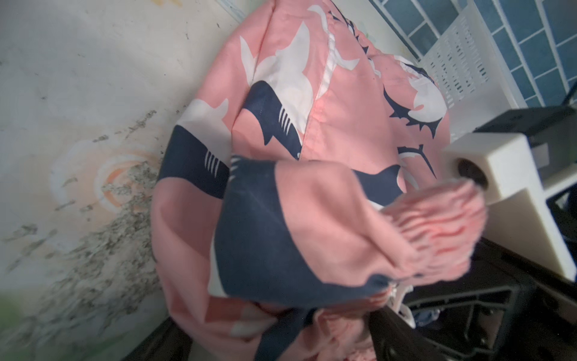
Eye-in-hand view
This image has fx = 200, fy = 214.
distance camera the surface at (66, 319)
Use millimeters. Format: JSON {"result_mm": 76}
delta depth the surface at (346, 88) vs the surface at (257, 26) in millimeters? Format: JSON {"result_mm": 38}
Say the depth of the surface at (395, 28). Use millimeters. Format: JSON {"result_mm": 420}
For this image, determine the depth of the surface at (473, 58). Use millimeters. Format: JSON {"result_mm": 294}
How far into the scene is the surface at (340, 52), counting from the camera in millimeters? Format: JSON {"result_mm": 188}
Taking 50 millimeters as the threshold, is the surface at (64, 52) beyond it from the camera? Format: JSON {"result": true}
